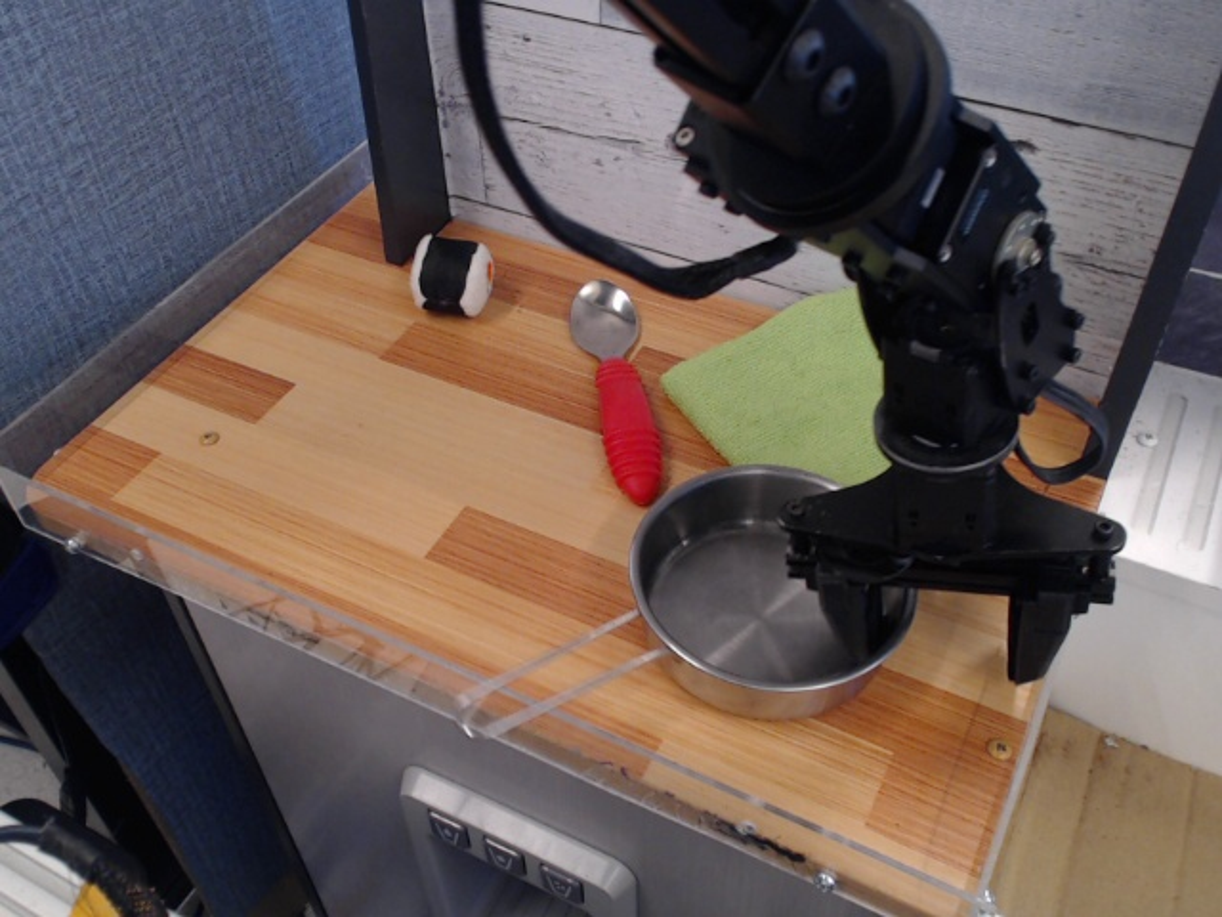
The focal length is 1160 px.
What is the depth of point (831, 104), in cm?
20.2
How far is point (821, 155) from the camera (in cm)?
20.8
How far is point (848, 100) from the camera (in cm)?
20.5
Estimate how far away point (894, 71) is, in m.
0.209
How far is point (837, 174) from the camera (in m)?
0.215
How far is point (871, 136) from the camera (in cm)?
21.4
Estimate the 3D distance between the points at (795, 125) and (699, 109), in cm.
2.6
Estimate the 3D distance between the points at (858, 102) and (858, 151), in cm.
1.0
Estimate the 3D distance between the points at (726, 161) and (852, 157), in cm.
2.7
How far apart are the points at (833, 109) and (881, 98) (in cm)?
1.4
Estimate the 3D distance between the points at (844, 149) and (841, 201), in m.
0.010
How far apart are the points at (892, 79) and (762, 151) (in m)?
0.026
